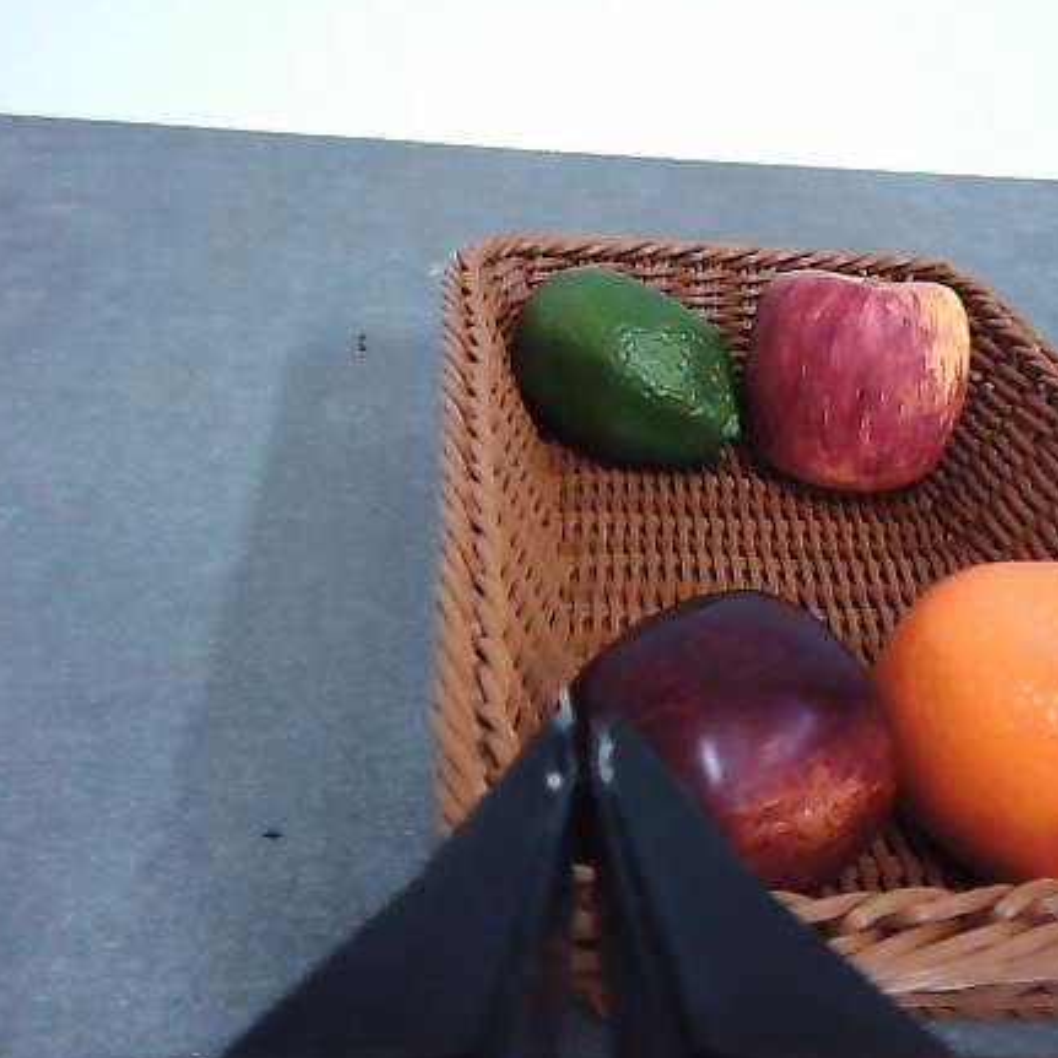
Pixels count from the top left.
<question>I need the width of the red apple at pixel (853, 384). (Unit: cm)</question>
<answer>Approx. 6.6 centimetres.</answer>
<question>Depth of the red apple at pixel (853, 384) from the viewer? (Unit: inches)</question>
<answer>Approx. 13.2 inches.</answer>
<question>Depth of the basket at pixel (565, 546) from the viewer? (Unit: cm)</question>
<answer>Approx. 33.6 centimetres.</answer>
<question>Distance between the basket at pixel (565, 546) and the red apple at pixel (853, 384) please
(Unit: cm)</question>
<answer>Approx. 9.9 centimetres.</answer>
